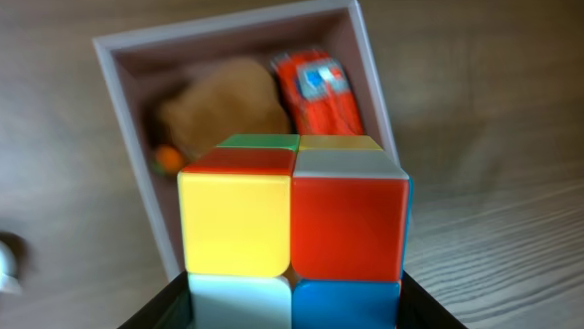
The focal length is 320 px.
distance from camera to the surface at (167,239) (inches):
8.9
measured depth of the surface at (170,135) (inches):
10.2
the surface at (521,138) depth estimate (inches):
16.2
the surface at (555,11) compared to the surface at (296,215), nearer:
surface at (296,215)
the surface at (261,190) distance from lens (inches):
2.8
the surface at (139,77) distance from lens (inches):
11.6
